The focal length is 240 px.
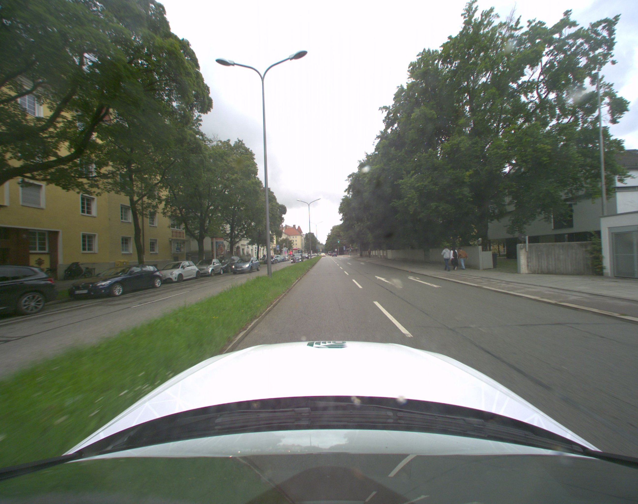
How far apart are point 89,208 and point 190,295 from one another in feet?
61.1

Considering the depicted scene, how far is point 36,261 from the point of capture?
16.2 meters

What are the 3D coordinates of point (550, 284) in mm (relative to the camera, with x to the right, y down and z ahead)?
(8574, 1271, 9004)

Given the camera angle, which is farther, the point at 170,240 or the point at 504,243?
the point at 504,243

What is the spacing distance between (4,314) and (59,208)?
46.3 ft

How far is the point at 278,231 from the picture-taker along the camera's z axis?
51.4 meters

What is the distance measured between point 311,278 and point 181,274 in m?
9.43

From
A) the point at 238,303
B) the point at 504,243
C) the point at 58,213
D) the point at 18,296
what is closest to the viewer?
the point at 238,303

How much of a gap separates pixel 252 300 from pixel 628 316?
8.45 m

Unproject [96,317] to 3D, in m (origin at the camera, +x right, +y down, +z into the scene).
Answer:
(-6.51, 1.88, 6.84)

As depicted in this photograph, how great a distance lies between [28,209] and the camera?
15.8 meters

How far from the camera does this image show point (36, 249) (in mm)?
16565

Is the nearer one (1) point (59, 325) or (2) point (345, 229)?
(1) point (59, 325)

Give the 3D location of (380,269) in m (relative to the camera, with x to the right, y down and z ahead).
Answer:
(4.91, 1.61, 20.37)

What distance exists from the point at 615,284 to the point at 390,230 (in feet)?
90.1

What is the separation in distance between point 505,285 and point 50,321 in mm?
15416

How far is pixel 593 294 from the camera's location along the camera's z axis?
7225 mm

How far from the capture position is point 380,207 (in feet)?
77.6

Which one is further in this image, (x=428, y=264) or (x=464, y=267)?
(x=428, y=264)

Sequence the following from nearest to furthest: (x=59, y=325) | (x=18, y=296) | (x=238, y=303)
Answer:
1. (x=238, y=303)
2. (x=59, y=325)
3. (x=18, y=296)

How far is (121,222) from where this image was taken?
22.9 metres

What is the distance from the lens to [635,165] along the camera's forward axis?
58.2 feet

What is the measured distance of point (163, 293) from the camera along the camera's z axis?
36.9 feet
